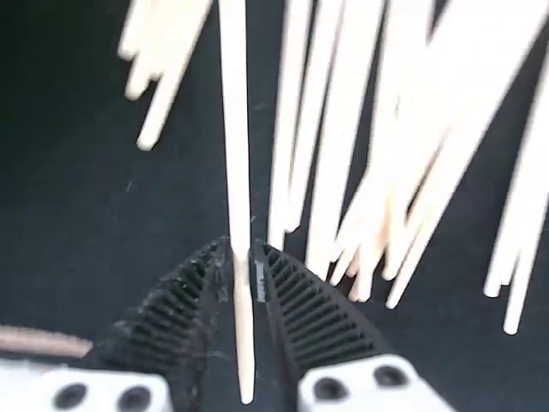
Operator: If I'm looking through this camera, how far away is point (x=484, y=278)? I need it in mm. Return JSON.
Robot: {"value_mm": 188}
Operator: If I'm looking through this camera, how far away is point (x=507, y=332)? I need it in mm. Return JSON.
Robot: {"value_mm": 201}
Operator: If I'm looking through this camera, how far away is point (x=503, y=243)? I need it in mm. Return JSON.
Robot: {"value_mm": 183}
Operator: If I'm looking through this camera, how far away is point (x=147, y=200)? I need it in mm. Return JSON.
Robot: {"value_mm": 158}
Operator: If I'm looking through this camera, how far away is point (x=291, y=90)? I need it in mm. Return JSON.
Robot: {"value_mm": 150}
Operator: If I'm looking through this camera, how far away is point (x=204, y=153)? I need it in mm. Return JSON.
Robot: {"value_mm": 154}
